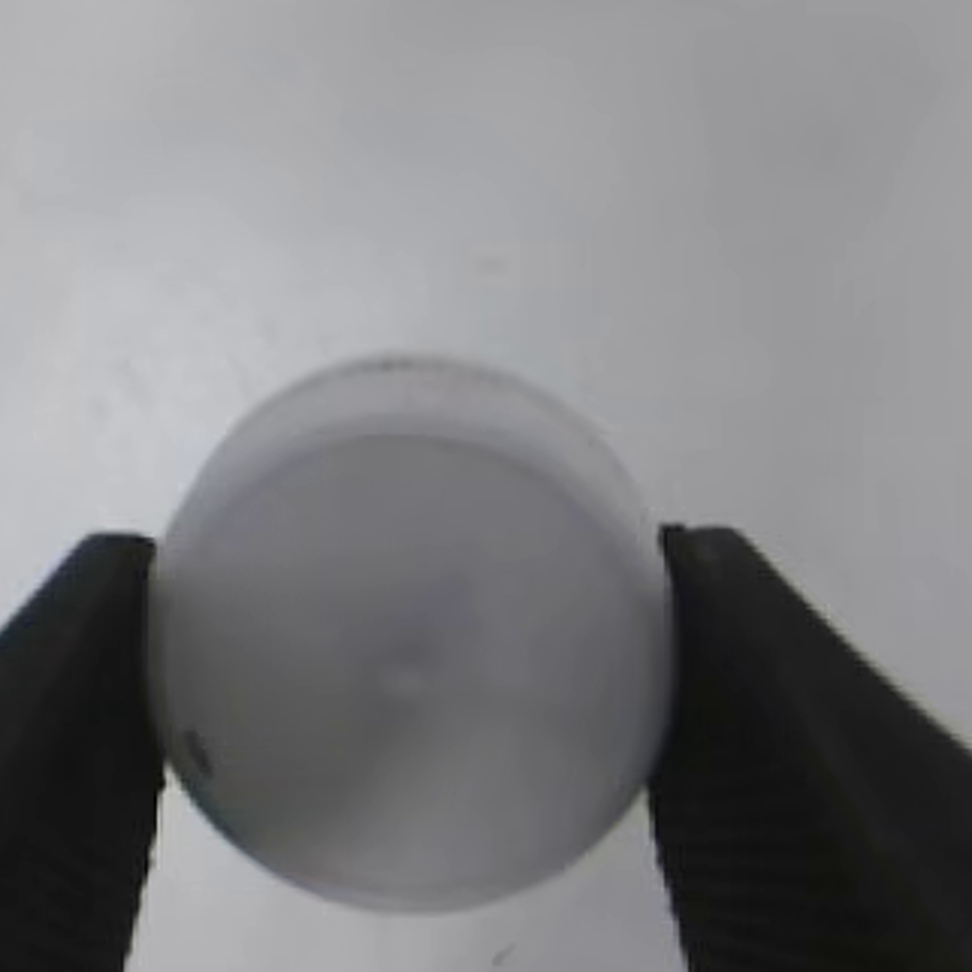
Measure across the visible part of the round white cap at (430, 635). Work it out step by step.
Real span ≈ 3.8 cm
Edges: (149, 635), (671, 635)
Apparent span = 671 - 149 = 522 px
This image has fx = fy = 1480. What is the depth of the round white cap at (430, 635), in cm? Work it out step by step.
Depth = focal length · real span / apparent span = 1480 · 3.8 / 522 = 10.8 cm
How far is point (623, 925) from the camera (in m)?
0.302
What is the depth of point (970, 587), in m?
0.293
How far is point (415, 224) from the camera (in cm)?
27.4
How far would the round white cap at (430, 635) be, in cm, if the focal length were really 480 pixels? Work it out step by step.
Depth = focal length · real span / apparent span = 480 · 3.8 / 522 = 3.5 cm
